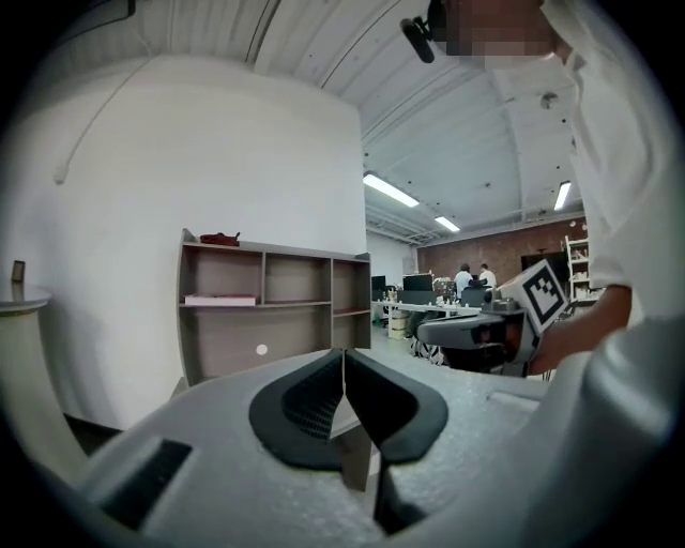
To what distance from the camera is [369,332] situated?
0.896 meters

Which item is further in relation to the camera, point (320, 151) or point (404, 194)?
point (404, 194)

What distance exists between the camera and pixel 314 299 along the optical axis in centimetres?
83.5

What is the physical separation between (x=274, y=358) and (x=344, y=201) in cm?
100.5

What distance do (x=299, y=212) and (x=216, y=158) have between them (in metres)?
0.538

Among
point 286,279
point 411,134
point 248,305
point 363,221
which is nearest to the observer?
point 248,305

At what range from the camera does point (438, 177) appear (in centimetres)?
229.9

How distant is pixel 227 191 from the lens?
0.639 metres

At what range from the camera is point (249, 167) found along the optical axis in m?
0.700

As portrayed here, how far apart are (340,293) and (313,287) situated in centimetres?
18.1

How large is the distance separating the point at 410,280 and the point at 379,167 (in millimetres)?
2035

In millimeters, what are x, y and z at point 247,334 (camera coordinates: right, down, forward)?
(-430, 280, 638)

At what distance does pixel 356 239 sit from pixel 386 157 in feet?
6.075

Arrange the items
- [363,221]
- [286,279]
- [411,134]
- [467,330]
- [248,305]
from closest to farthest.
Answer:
[467,330]
[248,305]
[286,279]
[363,221]
[411,134]

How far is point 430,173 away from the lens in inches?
88.47

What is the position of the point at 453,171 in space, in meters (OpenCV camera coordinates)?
(1.802, -1.656, 2.100)

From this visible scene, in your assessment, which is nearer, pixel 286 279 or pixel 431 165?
pixel 286 279

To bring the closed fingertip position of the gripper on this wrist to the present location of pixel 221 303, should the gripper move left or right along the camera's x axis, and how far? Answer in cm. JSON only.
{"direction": "left", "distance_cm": 42.2}

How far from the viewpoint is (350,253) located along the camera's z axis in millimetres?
1019

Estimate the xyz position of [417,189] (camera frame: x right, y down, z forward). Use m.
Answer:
(1.413, -1.568, 2.718)

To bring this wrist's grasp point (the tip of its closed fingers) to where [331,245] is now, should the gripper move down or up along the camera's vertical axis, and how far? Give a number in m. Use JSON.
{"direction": "up", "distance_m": 0.212}

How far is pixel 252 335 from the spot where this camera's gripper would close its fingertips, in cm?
72.3

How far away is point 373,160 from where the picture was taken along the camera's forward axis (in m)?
2.104

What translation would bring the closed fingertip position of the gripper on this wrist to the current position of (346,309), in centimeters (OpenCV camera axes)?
(0.7, 15.9, 78.7)

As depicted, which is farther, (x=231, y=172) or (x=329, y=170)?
(x=329, y=170)

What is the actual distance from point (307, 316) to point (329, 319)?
12.9cm

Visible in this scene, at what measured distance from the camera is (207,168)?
575 millimetres
